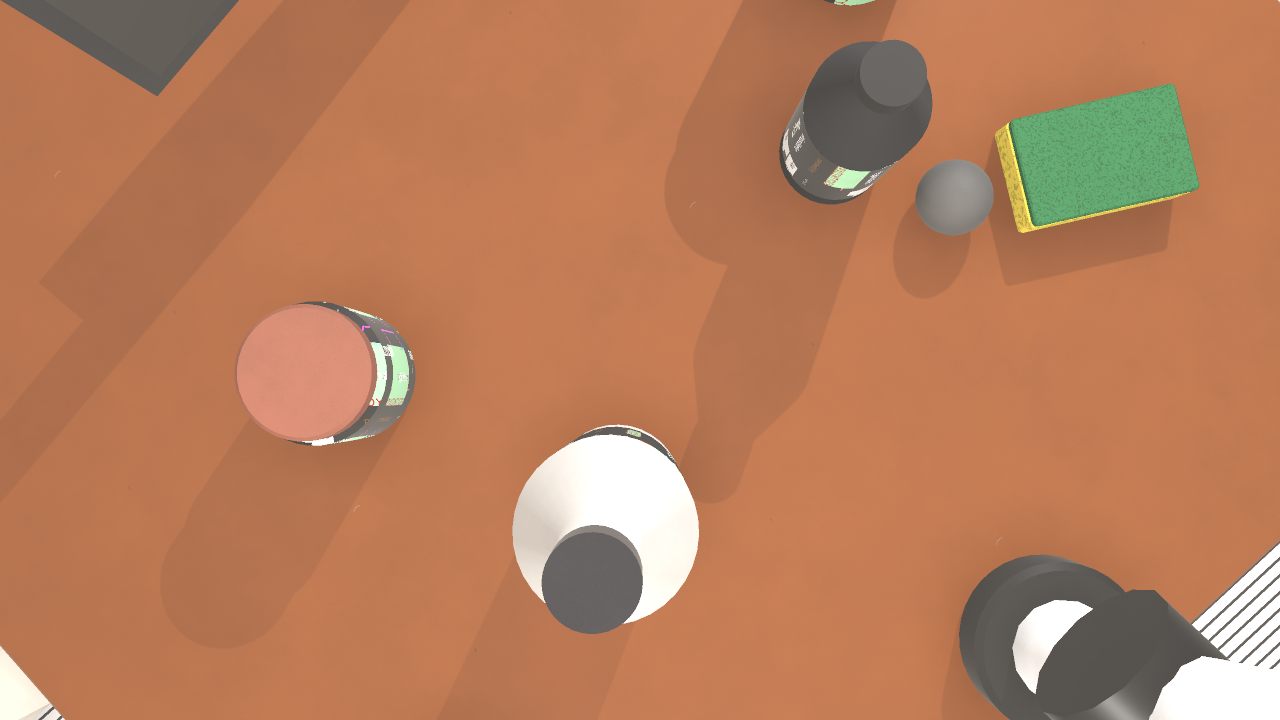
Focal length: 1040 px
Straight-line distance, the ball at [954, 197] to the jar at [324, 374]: 34.9 cm.
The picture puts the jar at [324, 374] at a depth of 51.6 cm.
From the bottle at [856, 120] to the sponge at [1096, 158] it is 18.4 cm.
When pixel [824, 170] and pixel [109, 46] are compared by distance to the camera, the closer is pixel [109, 46].
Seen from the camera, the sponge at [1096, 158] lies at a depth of 58.4 cm.
